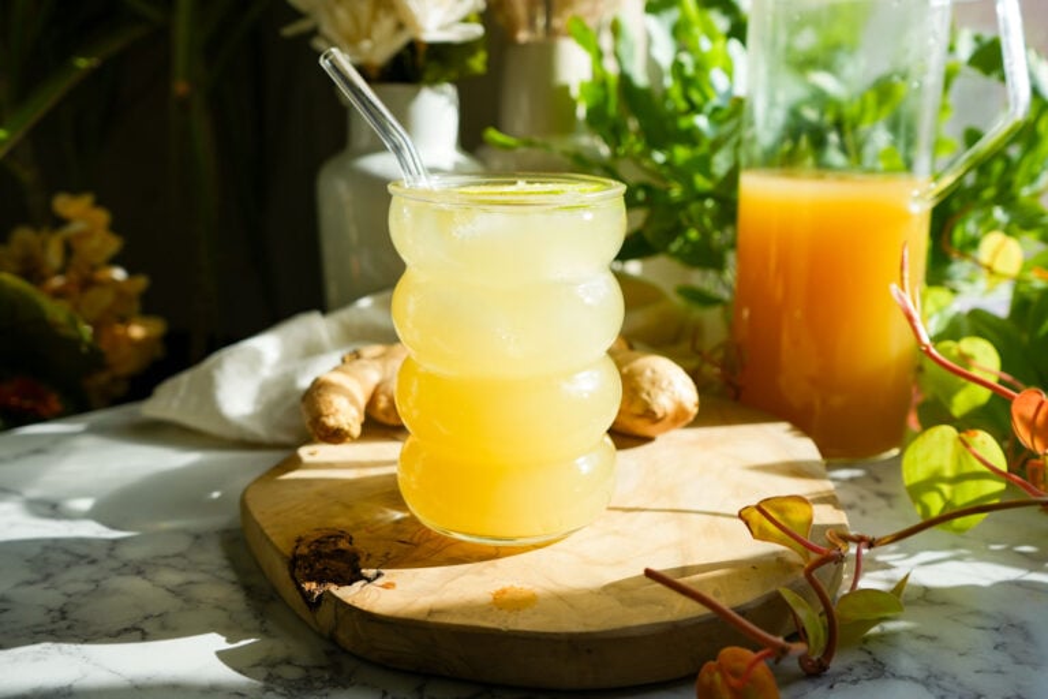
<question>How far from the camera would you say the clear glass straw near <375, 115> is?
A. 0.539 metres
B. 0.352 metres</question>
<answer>A. 0.539 metres</answer>
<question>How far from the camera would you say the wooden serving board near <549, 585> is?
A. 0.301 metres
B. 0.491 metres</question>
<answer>B. 0.491 metres</answer>
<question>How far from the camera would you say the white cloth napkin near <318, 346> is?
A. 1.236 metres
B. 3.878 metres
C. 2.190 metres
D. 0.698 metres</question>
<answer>D. 0.698 metres</answer>
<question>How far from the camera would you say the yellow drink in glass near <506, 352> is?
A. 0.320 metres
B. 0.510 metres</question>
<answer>B. 0.510 metres</answer>
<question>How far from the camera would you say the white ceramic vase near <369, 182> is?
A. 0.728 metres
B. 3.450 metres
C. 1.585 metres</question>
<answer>A. 0.728 metres</answer>
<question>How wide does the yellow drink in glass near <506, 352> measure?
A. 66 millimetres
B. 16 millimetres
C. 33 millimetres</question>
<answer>A. 66 millimetres</answer>
